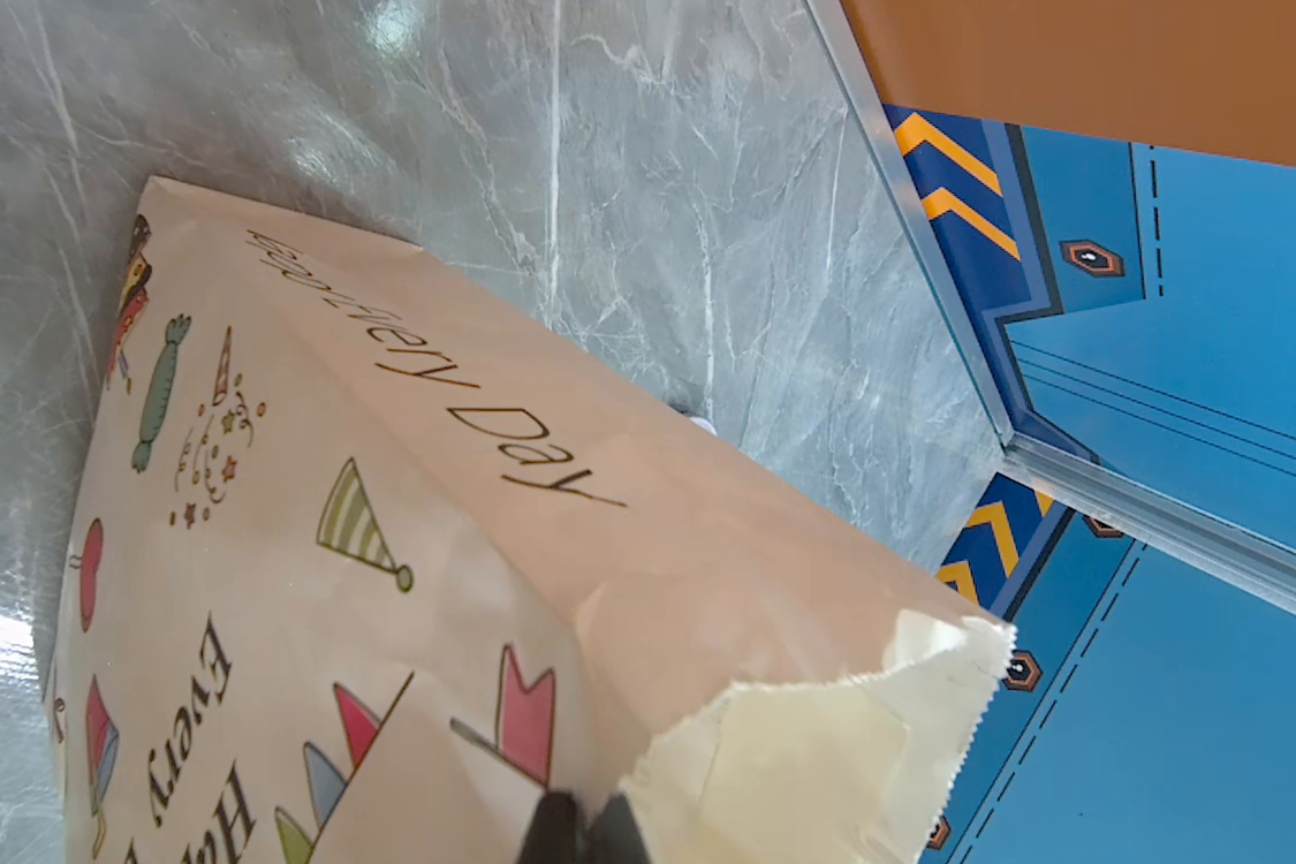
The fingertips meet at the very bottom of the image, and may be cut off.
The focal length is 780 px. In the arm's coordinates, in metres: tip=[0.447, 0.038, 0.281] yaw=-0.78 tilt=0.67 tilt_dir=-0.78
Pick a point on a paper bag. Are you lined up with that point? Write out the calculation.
Paper bag: pixel (439, 586)
Spot straight below the gripper: (133, 269)
Error right in the image ~ -0.001 m
Error up in the image ~ 0.016 m (measured in the arm's xy plane; from this camera angle, the point appears below the landing spot)
Image right, in the arm's axes = (cos(yaw), sin(yaw)) = (cos(-0.78), sin(-0.78)) = (0.711, -0.703)
Image up, in the arm's axes = (-sin(yaw), cos(yaw)) = (0.703, 0.711)
Move = error right * image right + error up * image up = -0.001 * (0.711, -0.703) + 0.016 * (0.703, 0.711) = (0.011, 0.012) m
Target = tip + move = (0.447, 0.038) + (0.011, 0.012) = (0.458, 0.050) m
Length of the move = sqrt(0.011**2 + 0.012**2) = 0.016 m
Lined up (within 0.02 m)? 0.016 < 0.02, so yes
